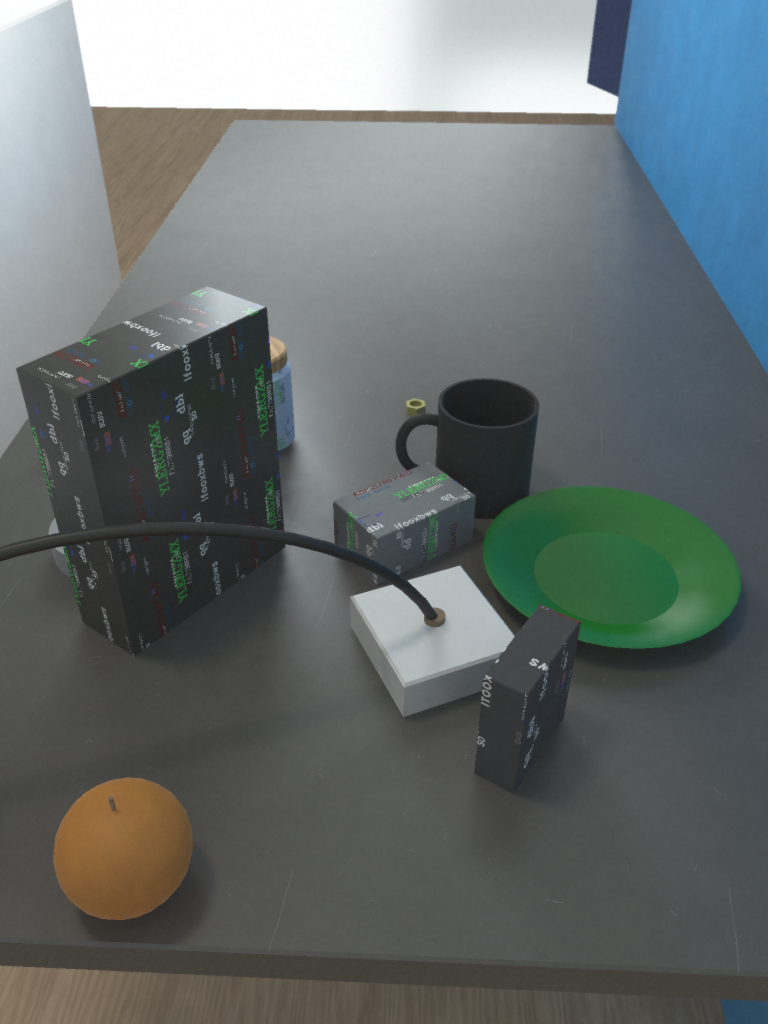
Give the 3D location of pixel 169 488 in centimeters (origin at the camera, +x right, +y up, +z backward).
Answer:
(-14.9, 1.6, -64.0)

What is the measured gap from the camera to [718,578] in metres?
0.726

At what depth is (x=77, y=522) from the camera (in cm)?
62.7

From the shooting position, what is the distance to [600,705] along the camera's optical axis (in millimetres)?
641

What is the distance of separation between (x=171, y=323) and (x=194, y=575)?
0.190 m

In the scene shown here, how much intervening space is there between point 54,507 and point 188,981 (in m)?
0.775

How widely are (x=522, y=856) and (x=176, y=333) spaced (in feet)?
1.310

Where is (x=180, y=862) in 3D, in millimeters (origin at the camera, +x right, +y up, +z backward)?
(-110, -190, -498)

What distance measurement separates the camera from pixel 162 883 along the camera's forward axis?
48.8 cm

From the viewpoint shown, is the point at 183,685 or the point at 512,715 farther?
the point at 183,685

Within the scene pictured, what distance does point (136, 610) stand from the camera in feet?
2.163

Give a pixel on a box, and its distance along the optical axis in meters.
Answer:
[525, 697], 0.528 meters

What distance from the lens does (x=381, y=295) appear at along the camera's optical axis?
1206mm

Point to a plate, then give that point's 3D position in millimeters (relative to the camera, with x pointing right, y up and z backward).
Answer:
(613, 565), at (189, -44, -757)

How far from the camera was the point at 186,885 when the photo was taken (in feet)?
1.741

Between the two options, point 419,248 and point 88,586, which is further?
point 419,248

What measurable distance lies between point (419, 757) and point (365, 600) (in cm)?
12.7

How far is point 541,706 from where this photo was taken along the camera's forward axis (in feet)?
1.852

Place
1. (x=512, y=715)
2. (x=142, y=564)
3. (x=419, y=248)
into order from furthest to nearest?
(x=419, y=248)
(x=142, y=564)
(x=512, y=715)
